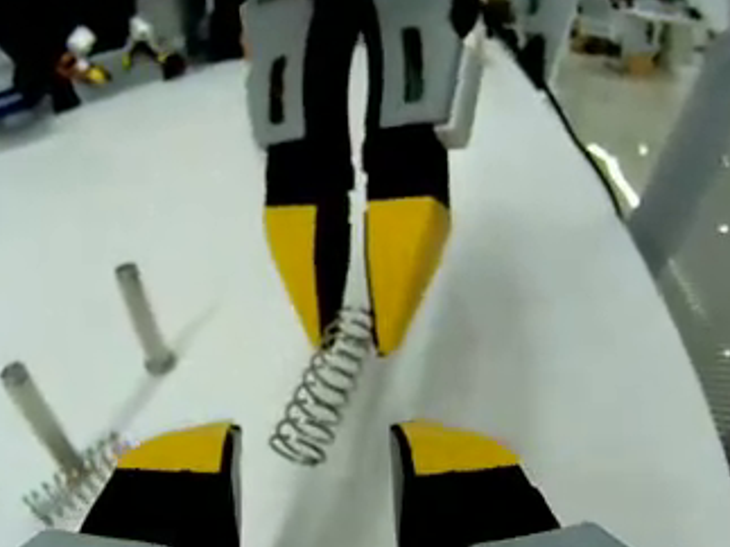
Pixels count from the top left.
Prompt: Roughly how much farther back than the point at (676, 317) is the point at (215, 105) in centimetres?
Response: 58.6 centimetres

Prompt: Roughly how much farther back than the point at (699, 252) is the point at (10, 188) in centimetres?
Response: 24.5 centimetres

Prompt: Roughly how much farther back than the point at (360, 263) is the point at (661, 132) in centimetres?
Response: 251.7 centimetres

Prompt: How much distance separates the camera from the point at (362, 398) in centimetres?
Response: 20.4 centimetres

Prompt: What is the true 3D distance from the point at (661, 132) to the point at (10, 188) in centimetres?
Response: 357.0 centimetres

